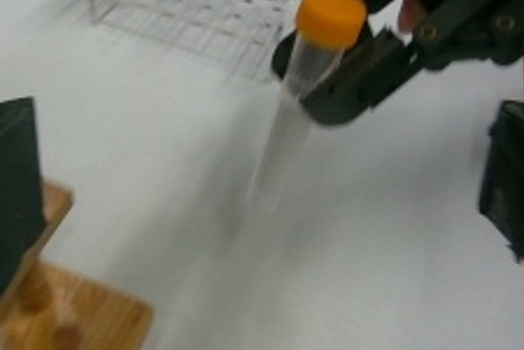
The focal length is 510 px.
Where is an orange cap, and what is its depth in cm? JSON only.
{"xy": [331, 12], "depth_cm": 15.7}
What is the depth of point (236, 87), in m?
0.37
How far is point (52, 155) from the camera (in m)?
0.31
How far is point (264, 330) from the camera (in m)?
0.24
